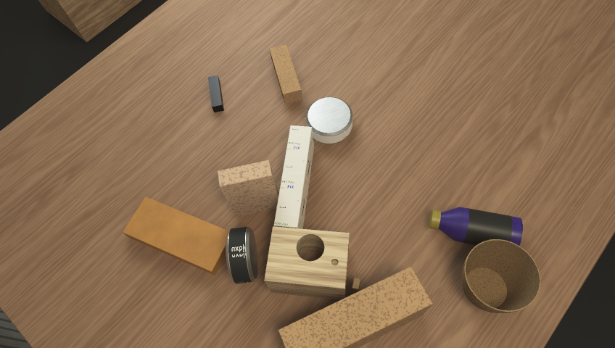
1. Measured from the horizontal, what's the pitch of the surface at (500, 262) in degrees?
75
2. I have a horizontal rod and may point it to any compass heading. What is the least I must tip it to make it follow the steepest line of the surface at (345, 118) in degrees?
1
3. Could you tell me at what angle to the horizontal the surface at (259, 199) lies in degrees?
90
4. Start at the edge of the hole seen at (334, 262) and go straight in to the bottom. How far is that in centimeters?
1.0
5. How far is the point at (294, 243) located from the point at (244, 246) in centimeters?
7.4
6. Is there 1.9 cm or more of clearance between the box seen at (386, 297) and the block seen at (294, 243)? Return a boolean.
False
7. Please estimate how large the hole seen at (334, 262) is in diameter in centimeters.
1.0
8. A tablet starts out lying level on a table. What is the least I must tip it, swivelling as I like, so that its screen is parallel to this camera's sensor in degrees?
27
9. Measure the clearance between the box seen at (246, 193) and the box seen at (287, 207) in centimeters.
0.4
